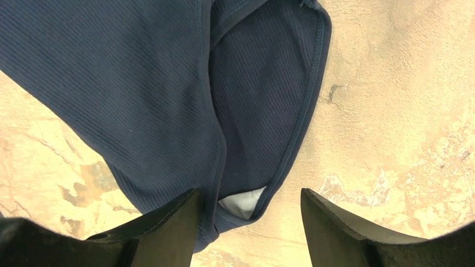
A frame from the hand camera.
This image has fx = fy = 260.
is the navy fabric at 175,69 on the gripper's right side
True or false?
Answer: False.
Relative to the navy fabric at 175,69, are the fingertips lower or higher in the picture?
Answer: Lower.
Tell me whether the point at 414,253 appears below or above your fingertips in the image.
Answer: Below.
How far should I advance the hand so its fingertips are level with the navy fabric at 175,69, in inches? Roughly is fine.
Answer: 2 inches.
